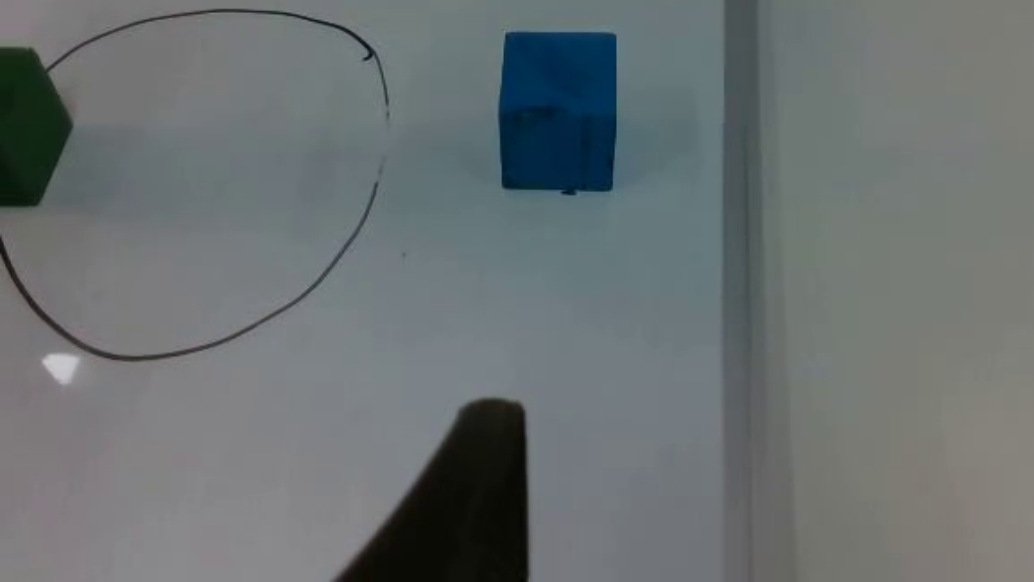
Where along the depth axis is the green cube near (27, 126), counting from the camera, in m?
0.457 meters.
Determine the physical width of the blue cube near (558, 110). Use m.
0.048 meters.
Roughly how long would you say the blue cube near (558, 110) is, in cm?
6.9 centimeters.
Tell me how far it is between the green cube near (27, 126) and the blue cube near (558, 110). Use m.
0.220 meters.
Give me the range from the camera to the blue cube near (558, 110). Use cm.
44.5 centimeters.
